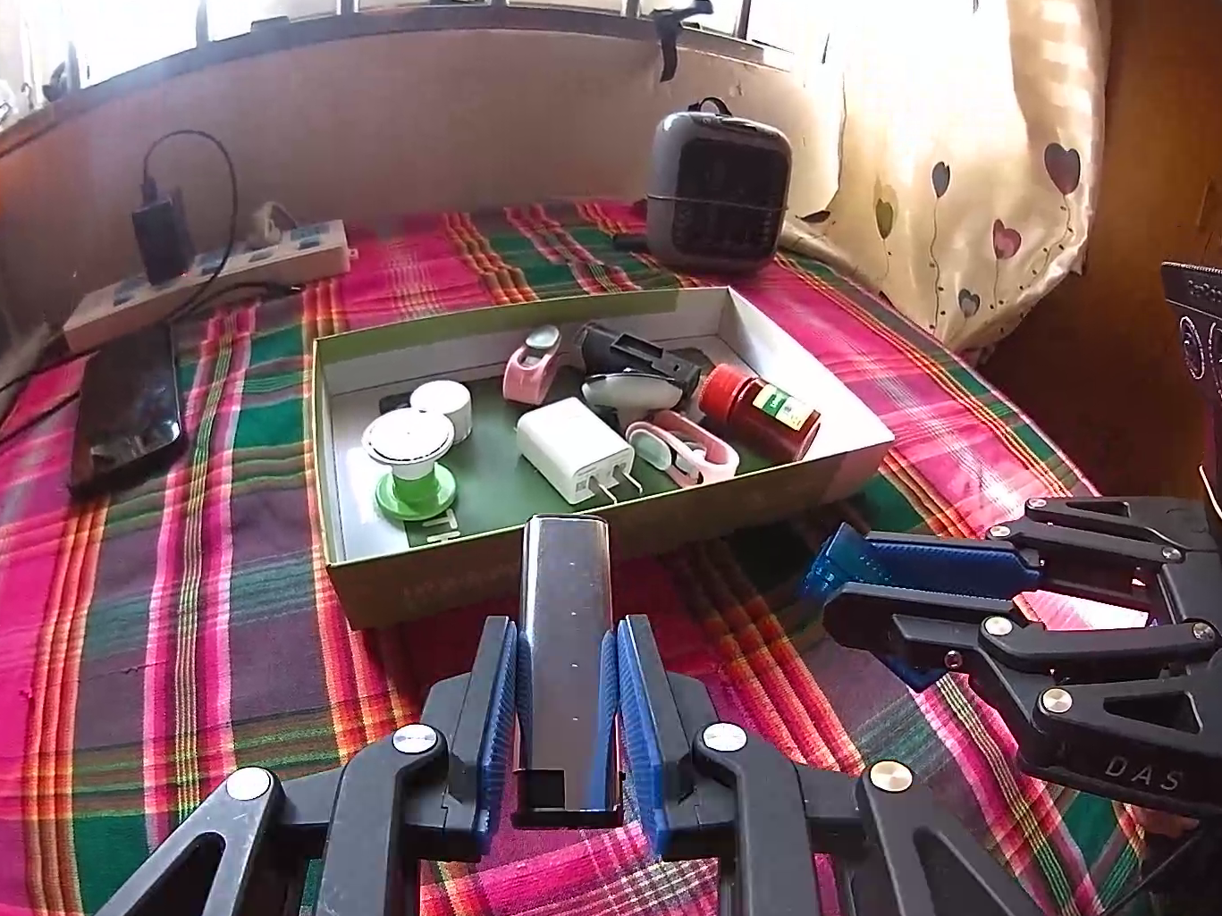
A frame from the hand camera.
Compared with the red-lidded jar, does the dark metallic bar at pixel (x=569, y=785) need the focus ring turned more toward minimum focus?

yes

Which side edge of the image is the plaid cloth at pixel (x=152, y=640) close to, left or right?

left

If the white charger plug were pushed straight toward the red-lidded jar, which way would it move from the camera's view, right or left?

right

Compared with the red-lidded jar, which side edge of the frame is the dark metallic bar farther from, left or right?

right

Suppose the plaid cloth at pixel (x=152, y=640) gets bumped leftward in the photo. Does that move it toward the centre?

no

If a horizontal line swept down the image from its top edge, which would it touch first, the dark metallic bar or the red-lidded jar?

the red-lidded jar

